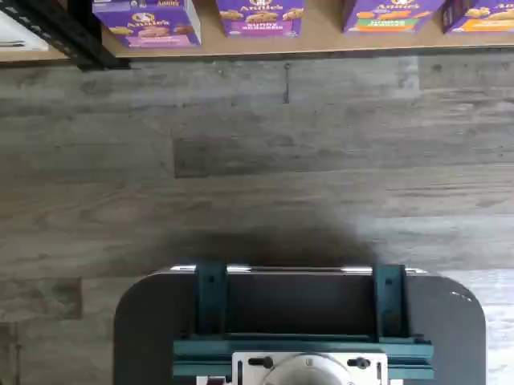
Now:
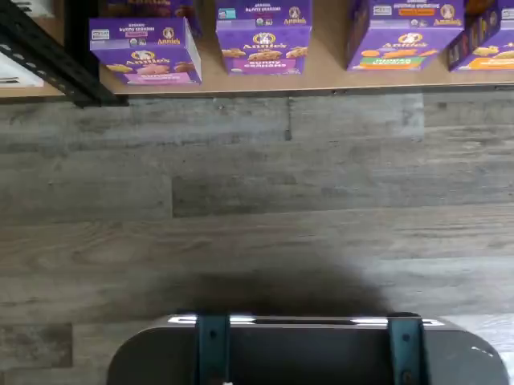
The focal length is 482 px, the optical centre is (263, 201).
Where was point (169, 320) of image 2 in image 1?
[171, 268]
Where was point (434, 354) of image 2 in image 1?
[416, 298]
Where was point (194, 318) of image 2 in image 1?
[194, 266]
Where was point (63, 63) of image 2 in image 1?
[66, 26]
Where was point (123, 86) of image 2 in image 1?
[125, 49]
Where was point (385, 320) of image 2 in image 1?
[370, 267]
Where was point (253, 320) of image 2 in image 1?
[249, 269]
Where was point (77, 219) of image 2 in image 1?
[84, 179]
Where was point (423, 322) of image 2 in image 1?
[407, 269]
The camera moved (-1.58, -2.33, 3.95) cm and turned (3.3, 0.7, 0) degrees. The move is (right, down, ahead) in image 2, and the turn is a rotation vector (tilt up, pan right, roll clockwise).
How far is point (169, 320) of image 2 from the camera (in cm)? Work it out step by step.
Same point in image 1: (171, 268)
Lens distortion: small
Without the rotation = (171, 268) rotated by (-3.3, -0.7, 0) degrees = (164, 297)
Disparity in y = 297 - 320 = -23 px
Pixels from centre = 297 - 201 = 96 px
Depth = (focal length · move down - pixels from centre · move ahead) / disparity = (482 · (-2.33) - 96 · 3.95) / (-23) = (-1123.06 - 379.2) / (-23) = -1502.26 / (-23) = 65.3 cm
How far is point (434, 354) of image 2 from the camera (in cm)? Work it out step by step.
Same point in image 1: (416, 298)
Lens distortion: small
Without the rotation = (416, 298) rotated by (-3.3, -0.7, 0) degrees = (412, 327)
Disparity in y = 327 - 354 = -27 px
Pixels from centre = 327 - 201 = 126 px
Depth = (focal length · move down - pixels from centre · move ahead) / disparity = (482 · (-2.33) - 126 · 3.95) / (-27) = (-1123.06 - 497.7) / (-27) = -1620.76 / (-27) = 60.0 cm
